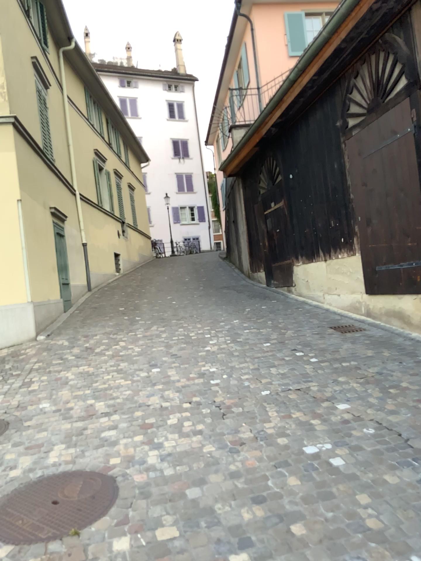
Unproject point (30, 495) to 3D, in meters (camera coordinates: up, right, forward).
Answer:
(-1.32, -1.10, 2.84)

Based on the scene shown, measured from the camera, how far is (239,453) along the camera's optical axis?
3.15 meters

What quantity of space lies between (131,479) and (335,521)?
1.27m

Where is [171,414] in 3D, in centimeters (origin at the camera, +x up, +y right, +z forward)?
(-115, -34, 396)

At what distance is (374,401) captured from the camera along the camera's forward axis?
383 cm

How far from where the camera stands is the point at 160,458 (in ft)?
10.4

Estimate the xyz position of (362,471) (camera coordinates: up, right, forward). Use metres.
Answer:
(-1.16, 0.91, 2.81)

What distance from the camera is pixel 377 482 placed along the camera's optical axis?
268cm

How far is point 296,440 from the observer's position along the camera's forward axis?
3266mm

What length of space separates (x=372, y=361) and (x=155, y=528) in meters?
3.23

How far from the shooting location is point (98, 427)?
3816 mm

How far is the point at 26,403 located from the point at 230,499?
9.15 ft

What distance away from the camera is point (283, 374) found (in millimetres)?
4777

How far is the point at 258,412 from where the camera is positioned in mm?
3838

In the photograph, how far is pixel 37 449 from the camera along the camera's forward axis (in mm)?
3498
